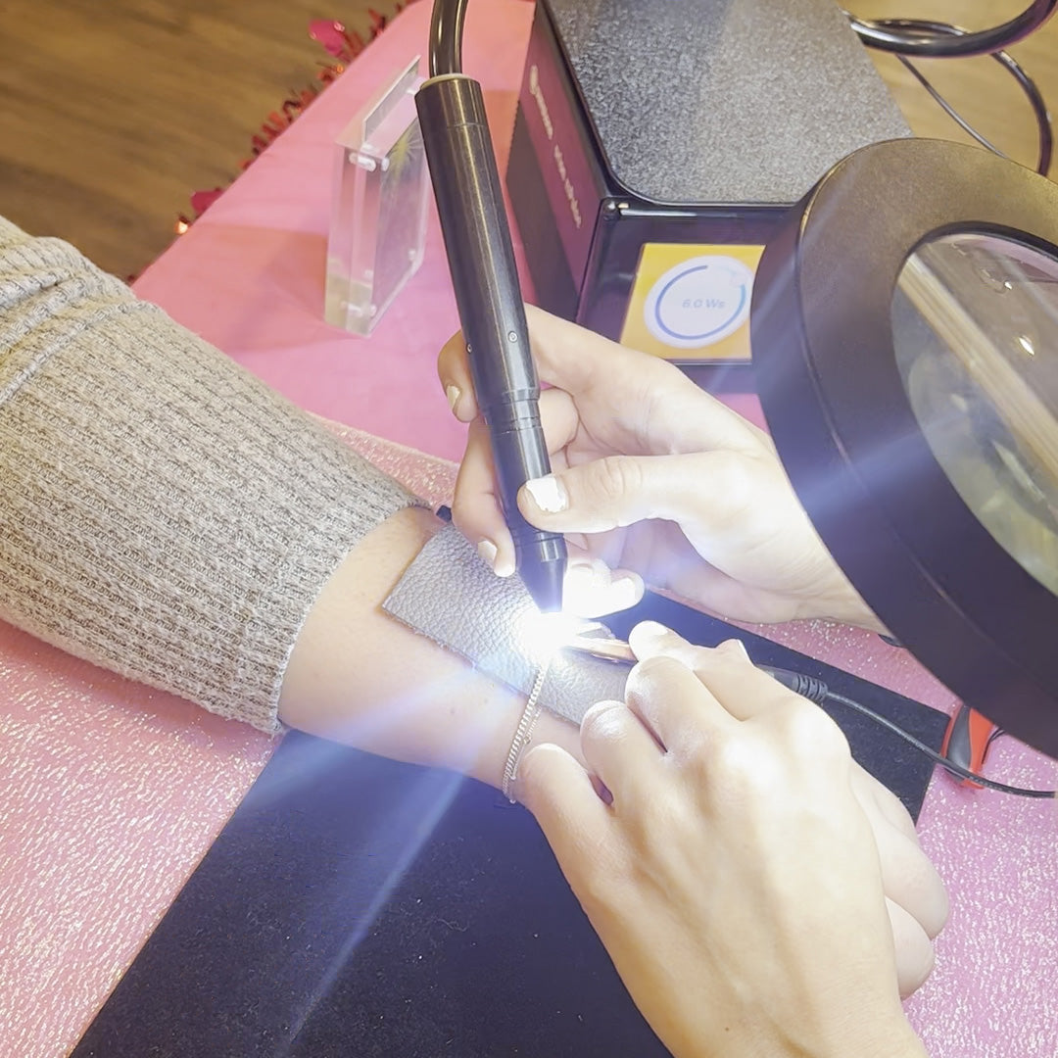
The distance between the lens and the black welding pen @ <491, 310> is 43.7 cm.
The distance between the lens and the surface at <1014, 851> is 49.1 cm.
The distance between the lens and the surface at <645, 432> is 50.5 cm.
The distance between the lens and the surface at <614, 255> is 51.0 cm.
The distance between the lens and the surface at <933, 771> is 50.0 cm.
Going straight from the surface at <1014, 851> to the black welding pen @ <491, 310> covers 24.8 cm.
